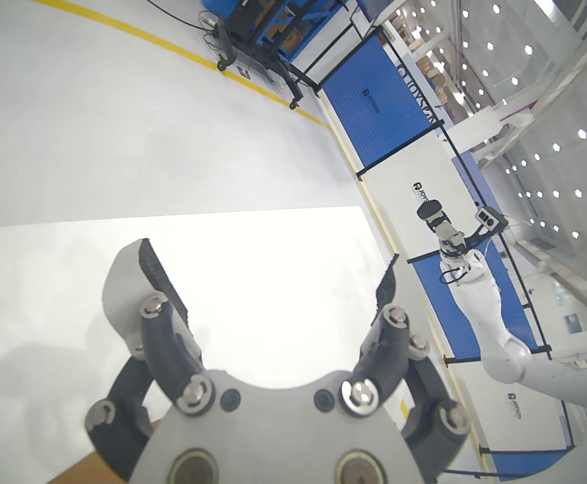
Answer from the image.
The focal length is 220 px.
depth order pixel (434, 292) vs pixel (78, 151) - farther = pixel (434, 292)
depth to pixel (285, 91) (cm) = 251.7
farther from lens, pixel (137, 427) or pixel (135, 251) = pixel (135, 251)
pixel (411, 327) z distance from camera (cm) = 8.0
